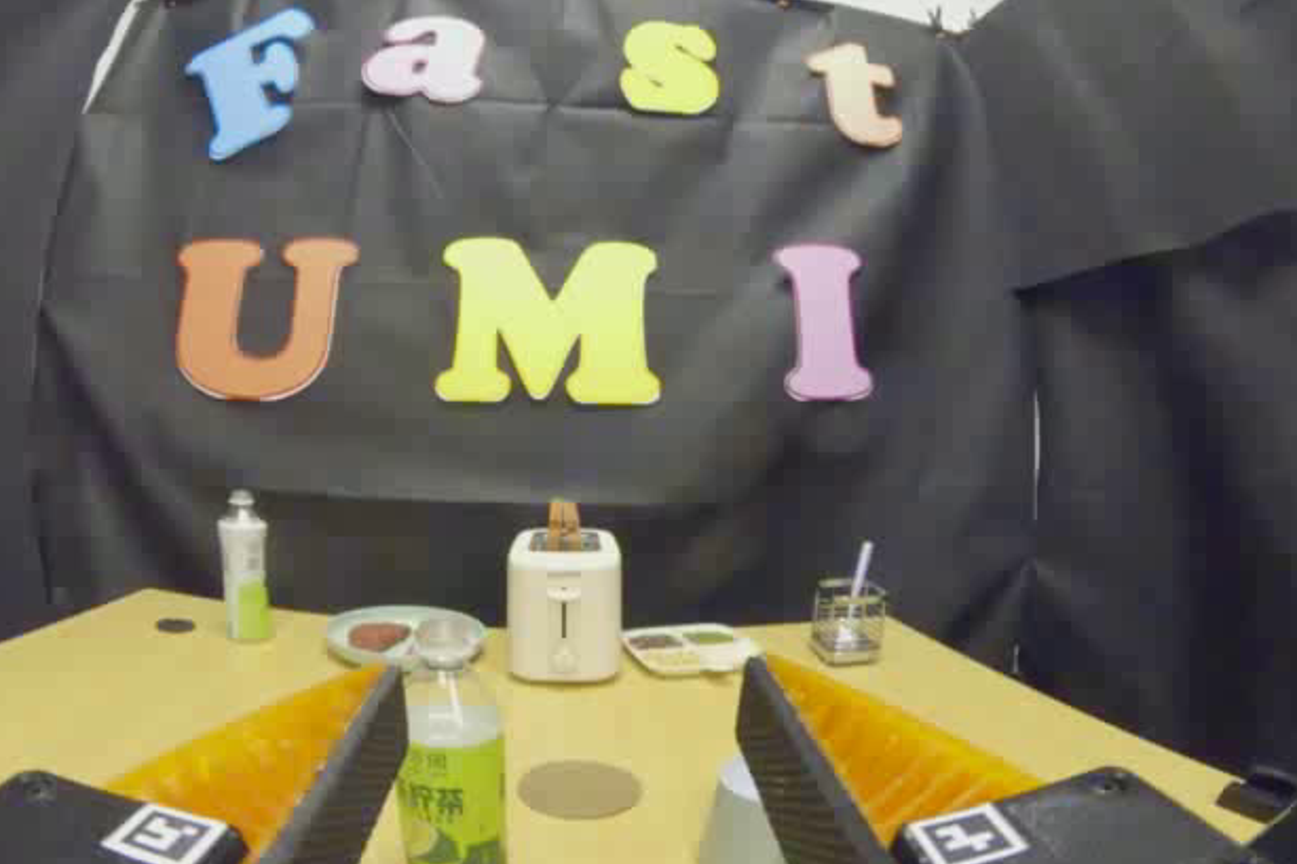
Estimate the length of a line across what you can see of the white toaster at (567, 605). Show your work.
Physical span ≈ 12.0 cm
Edge pixels: (508, 605), (619, 605)
Span in pixels = 619 − 508 = 111 px
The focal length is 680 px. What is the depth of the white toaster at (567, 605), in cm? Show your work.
Distance = focal length × physical span / span in pixels = 680 × 12.0 / 111 = 73.5 cm
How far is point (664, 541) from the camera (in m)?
1.009
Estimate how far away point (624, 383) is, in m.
1.044
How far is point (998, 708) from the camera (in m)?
0.505
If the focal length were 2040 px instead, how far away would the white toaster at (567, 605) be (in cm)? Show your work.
Distance = focal length × physical span / span in pixels = 2040 × 12.0 / 111 = 220.5 cm
